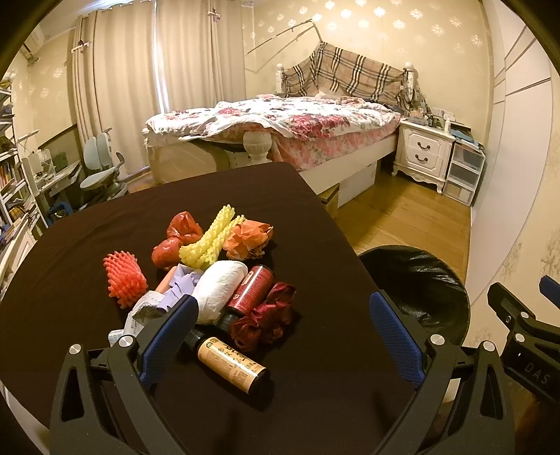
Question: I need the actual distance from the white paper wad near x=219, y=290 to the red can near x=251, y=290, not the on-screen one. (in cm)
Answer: 2.8 cm

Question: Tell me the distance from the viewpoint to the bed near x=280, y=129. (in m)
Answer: 0.641 m

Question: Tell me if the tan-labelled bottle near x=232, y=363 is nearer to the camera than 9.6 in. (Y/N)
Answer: Y

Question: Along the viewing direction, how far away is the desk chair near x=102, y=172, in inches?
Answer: 63.9 in

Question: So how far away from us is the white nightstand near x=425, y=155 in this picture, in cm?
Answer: 148.7 cm

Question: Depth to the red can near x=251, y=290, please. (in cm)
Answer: 17.5 cm

